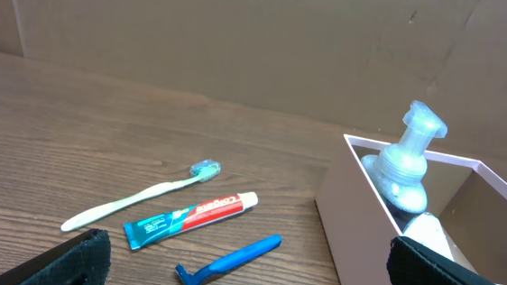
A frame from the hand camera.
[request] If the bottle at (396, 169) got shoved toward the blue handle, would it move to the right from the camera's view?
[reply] No
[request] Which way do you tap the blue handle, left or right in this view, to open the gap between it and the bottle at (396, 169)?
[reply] Left
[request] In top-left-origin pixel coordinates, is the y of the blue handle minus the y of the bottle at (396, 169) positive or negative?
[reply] Positive
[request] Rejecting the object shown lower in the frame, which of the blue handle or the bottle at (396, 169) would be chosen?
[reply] The bottle
